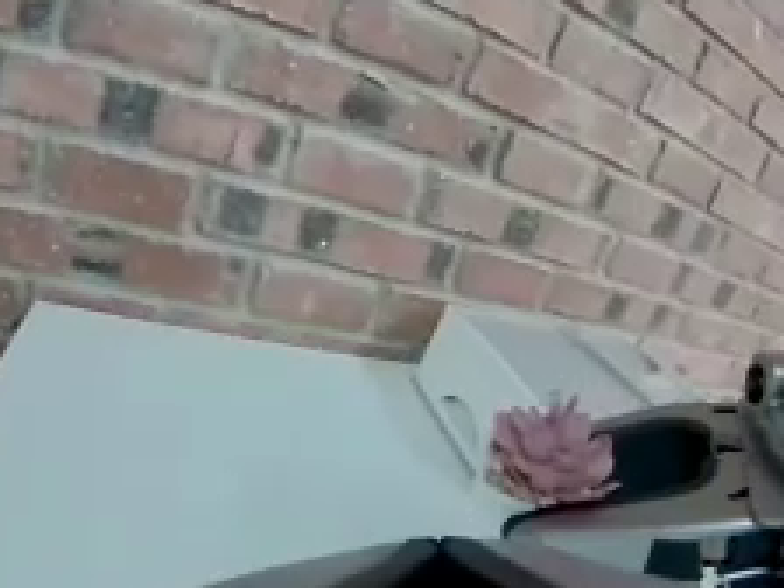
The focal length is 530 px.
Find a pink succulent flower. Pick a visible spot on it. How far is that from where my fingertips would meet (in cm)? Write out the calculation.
Where the fingertips would meet: pixel (479, 528), depth ≈ 11.0 cm
Pink succulent flower: pixel (544, 460), depth ≈ 21.5 cm
Forward = object depth - fingertip depth = 21.5 - 11.0 = 10.5 cm
Right of the fingertips ≈ 3.5 cm
Down from the fingertips ≈ 2.1 cm
Distance = sqrt(forward^2 + right^2 + down^2) = sqrt(10.5^2 + 3.5^2 + 2.1^2) = 11.3 cm
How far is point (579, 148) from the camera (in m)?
0.504
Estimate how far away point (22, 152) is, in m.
0.323
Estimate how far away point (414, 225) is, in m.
0.474
